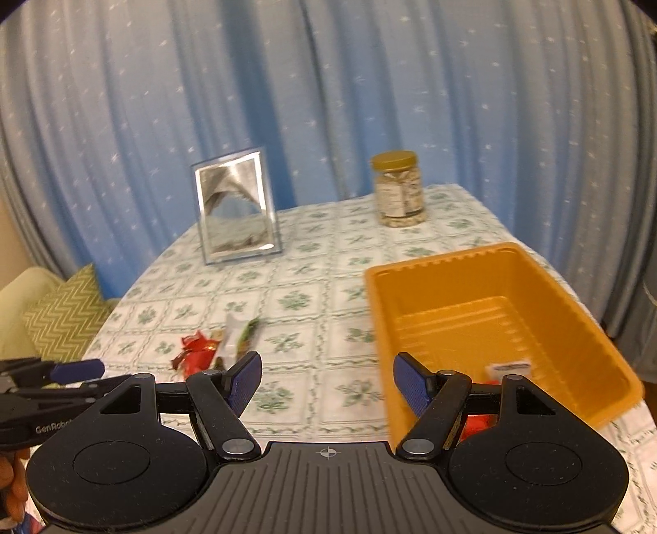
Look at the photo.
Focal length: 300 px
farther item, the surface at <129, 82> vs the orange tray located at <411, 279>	the surface at <129, 82>
